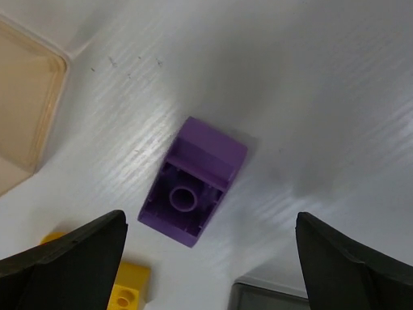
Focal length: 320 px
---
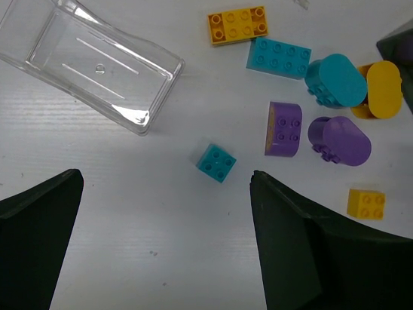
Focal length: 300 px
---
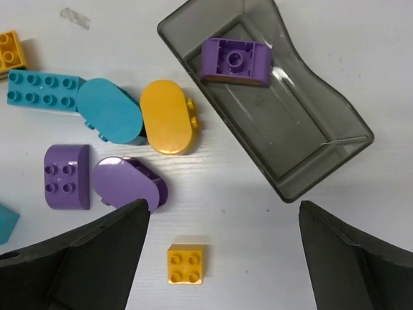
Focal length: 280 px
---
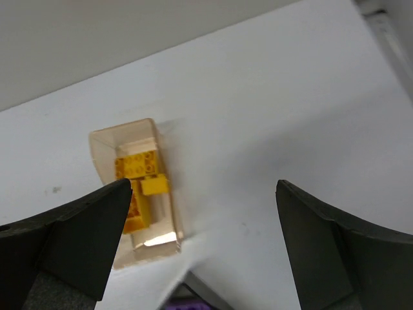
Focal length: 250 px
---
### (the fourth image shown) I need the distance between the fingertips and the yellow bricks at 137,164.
I estimate 0.204 m.

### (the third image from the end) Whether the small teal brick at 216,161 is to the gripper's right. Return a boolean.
True

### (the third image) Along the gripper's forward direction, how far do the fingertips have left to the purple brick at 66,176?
Roughly 0.074 m.

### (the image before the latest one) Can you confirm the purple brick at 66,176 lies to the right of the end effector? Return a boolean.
False

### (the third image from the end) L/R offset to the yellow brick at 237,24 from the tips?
For the yellow brick at 237,24: 0.074 m to the right.

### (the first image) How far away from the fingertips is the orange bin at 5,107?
It measures 0.124 m.

